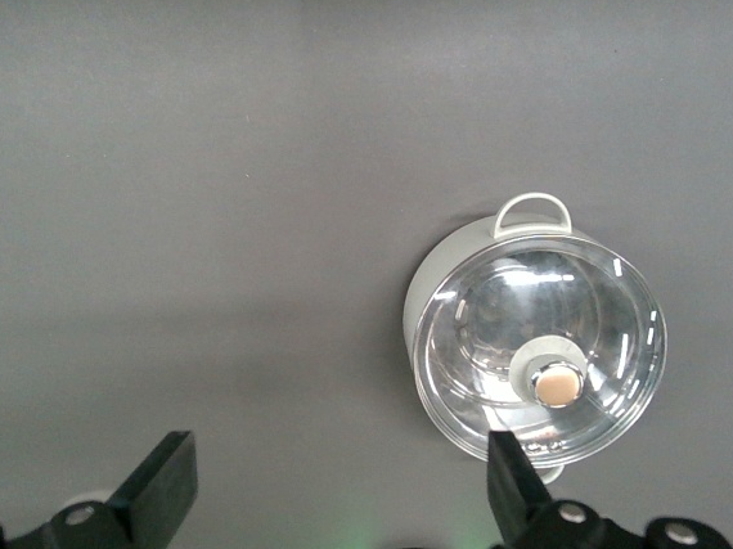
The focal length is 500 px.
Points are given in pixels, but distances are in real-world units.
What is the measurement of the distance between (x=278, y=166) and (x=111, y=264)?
231 mm

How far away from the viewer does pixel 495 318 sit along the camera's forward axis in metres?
0.56

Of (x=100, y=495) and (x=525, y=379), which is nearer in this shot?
(x=525, y=379)

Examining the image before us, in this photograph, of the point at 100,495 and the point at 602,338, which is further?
the point at 100,495

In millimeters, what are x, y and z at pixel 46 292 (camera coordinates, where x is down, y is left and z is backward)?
(22, 383, -590)

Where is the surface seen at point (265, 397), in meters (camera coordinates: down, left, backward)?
(0.154, 0.126, -0.621)

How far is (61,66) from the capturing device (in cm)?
52.9

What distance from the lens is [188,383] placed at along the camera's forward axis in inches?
24.31

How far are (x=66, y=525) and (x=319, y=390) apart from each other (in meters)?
0.52

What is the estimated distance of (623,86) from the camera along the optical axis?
0.53 meters

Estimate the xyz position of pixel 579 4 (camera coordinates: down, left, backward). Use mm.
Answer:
(-280, -221, -511)

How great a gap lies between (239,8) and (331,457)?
0.54 meters

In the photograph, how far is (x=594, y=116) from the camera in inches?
21.18

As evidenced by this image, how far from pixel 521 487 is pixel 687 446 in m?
0.66

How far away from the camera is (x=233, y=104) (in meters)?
0.54

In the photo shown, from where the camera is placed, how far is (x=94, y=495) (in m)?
0.66

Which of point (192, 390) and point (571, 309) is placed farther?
point (192, 390)

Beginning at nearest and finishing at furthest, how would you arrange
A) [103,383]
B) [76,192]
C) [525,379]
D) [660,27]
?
1. [525,379]
2. [660,27]
3. [76,192]
4. [103,383]

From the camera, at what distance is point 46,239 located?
575mm

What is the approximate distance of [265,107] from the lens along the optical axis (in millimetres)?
538

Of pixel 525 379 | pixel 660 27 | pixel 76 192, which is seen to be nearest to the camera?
pixel 525 379

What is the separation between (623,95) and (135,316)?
61.0 centimetres

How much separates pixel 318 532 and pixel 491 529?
0.768 ft
